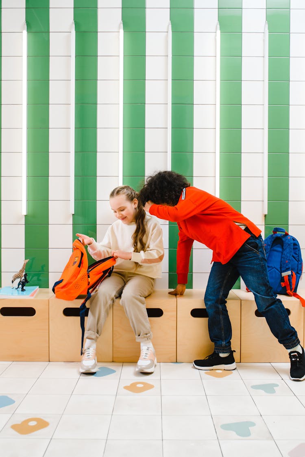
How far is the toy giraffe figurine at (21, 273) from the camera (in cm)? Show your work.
Endpoints: (28, 259), (16, 288)
True span ≈ 21.3 cm
Apparent span = √((28 - 16)² + (288 - 259)²) = 31 px
Focal length ≈ 370 px
Distance from the camera = focal length × true span / apparent span = 370 × 21.3 / 31 = 254.2 cm
